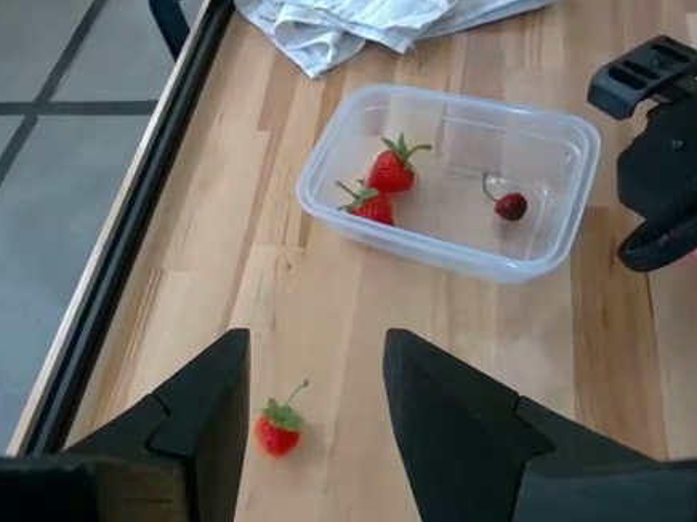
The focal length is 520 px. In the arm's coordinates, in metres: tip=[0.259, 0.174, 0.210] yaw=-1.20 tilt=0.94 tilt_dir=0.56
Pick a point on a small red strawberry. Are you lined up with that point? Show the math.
Small red strawberry: pixel (277, 428)
Spot straight below the gripper: (402, 502)
Offset right in the picture ≈ -0.067 m
Offset up in the picture ≈ 0.042 m
Picture right, in the arm's axes = (cos(yaw), sin(yaw)) = (cos(-1.20), sin(-1.20)) = (0.362, -0.932)
Picture up, in the arm's axes = (-sin(yaw), cos(yaw)) = (0.932, 0.362)
Move = offset right × picture right + offset up × picture up = -0.067 × (0.362, -0.932) + 0.042 × (0.932, 0.362) = (0.015, 0.078) m
Target = tip + move = (0.259, 0.174) + (0.015, 0.078) = (0.274, 0.252) m
Distance to move = √(0.015² + 0.078²) = 0.079 m
Lined up (within 0.02 m)? 0.079 ≥ 0.02, so no
